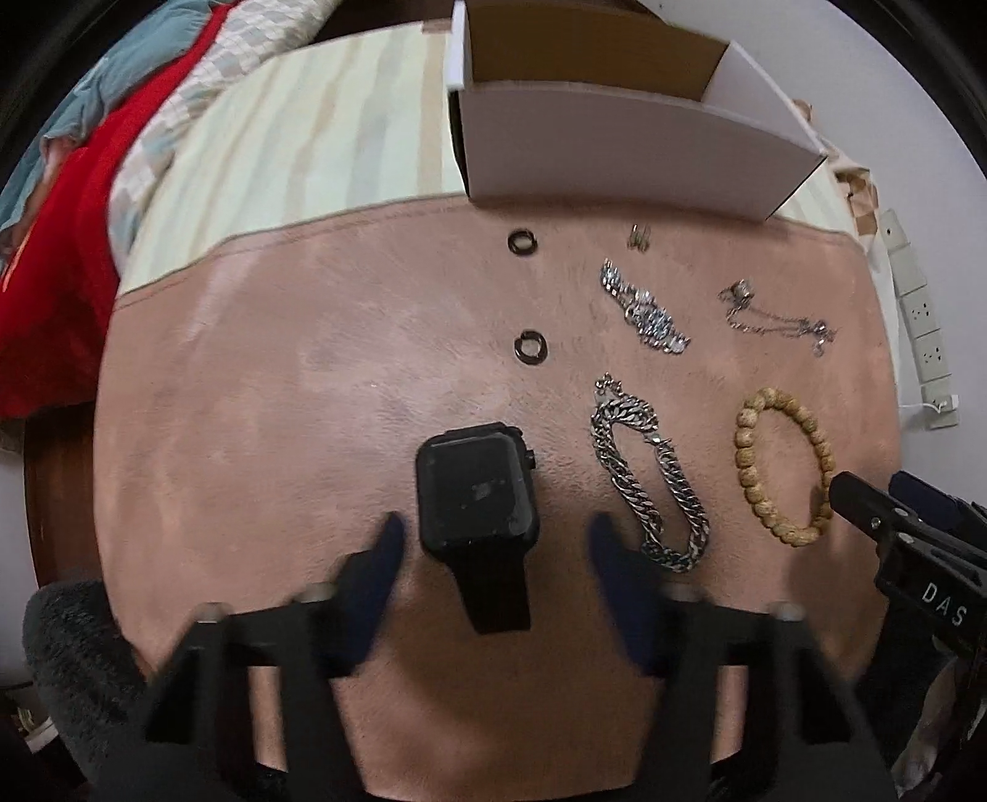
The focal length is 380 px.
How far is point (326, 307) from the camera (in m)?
0.16
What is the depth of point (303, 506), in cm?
14.7
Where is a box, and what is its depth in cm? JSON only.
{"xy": [570, 101], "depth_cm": 10.7}
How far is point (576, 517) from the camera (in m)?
0.15
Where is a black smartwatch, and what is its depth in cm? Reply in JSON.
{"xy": [478, 513], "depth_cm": 10.1}
